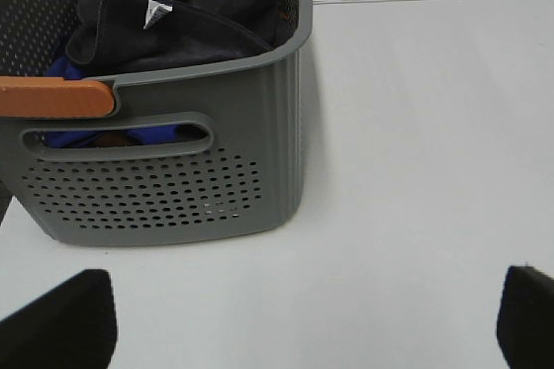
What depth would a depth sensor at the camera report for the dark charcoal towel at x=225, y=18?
~20.0 inches
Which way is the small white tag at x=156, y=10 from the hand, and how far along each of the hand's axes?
Left: 5.2 inches / up: 2.1 inches / forward: 14.6 inches
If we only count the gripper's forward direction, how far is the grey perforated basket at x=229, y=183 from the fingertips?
~9.5 inches
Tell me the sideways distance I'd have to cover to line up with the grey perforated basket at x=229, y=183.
Left: 2.2 inches
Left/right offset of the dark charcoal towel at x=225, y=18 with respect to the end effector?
Left: 3.1 inches
